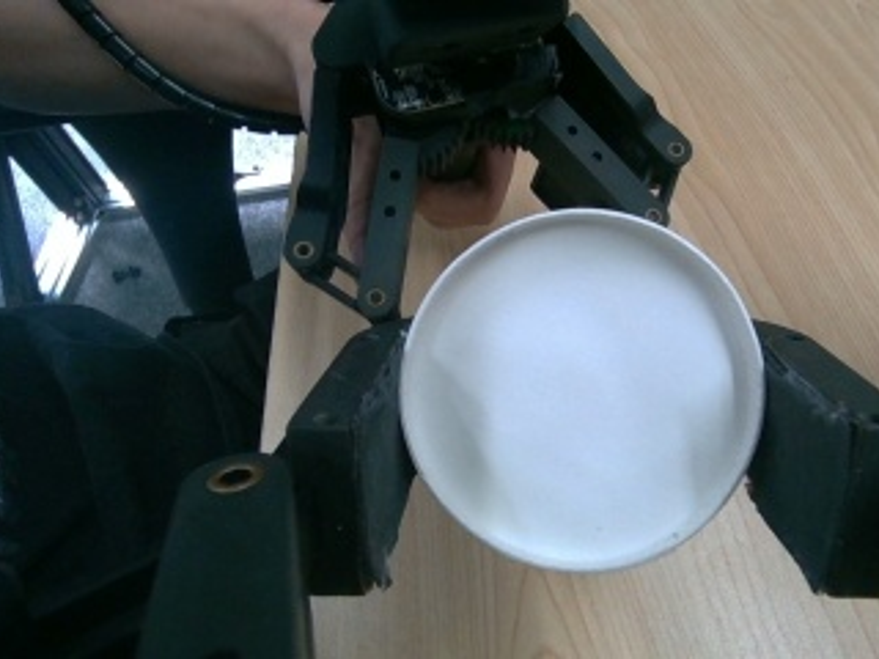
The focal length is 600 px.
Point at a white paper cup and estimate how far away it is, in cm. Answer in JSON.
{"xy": [583, 372], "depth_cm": 9.1}
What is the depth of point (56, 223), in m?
1.289
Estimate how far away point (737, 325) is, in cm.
9.0
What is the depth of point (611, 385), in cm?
9.1
